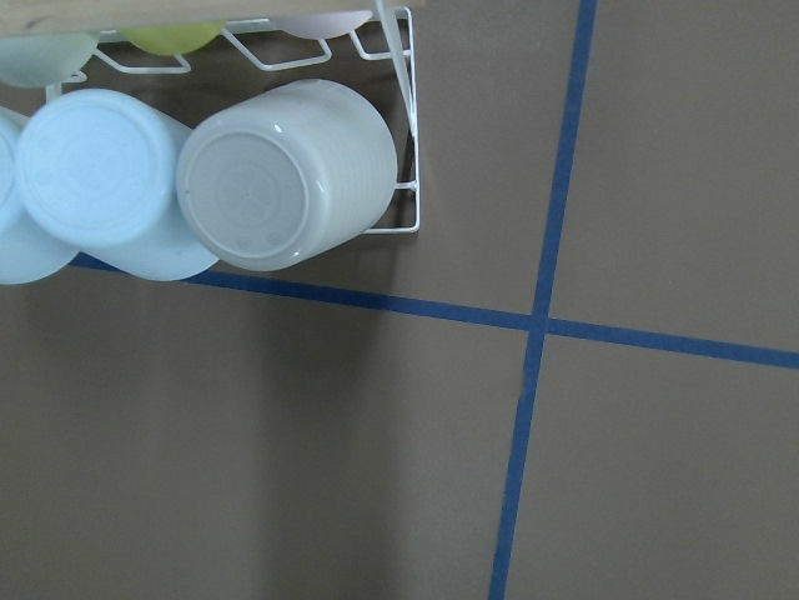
Measure the width of the cup at (287,174) from the image. A rough figure will do.

Approx. 6 cm

